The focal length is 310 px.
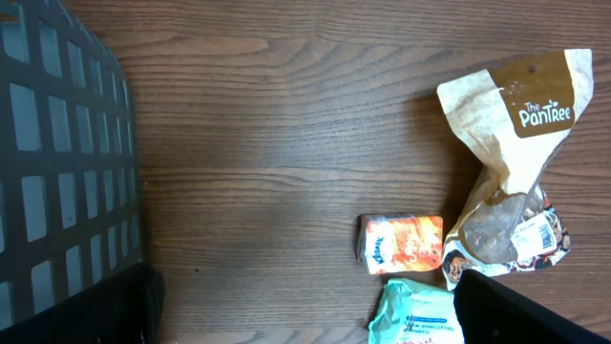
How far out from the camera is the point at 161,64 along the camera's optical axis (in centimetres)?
28.6

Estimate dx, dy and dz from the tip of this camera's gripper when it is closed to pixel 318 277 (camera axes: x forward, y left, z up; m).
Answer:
(0.215, -0.013, -0.071)

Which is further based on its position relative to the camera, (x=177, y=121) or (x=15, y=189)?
(x=177, y=121)

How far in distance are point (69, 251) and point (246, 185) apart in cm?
16.3

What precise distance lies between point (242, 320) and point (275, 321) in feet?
0.105

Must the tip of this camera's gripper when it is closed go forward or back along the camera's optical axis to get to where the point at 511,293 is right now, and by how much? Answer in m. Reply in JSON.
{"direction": "back", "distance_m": 0.020}

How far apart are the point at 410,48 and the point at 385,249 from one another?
200 millimetres

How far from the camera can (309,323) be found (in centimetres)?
31.2

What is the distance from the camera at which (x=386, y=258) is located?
0.289 m

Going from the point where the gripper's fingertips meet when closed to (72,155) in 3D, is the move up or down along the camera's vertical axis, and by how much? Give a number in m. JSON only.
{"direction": "up", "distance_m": 0.043}

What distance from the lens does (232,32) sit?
29.1 centimetres

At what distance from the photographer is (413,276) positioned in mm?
314

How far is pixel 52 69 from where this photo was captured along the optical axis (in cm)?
14.4

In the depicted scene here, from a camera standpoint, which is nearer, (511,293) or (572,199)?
(511,293)

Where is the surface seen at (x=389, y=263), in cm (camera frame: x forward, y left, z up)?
(29.0, -7.7, -8.4)

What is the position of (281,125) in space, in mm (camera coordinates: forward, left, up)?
(300, 25, 46)

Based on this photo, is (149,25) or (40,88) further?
(149,25)

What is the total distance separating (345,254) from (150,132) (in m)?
0.221

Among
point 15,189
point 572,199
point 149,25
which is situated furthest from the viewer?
point 572,199

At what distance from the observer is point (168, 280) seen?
0.969ft

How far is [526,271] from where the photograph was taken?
0.334 m

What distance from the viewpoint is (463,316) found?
0.300ft

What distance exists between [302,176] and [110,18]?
22.8cm

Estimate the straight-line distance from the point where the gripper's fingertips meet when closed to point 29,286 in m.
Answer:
0.109

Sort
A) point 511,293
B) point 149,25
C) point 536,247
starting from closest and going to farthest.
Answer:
1. point 511,293
2. point 149,25
3. point 536,247

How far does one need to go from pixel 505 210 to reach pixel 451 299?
0.337ft

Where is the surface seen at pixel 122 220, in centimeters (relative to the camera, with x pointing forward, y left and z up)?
(21.9, 13.1, -3.4)
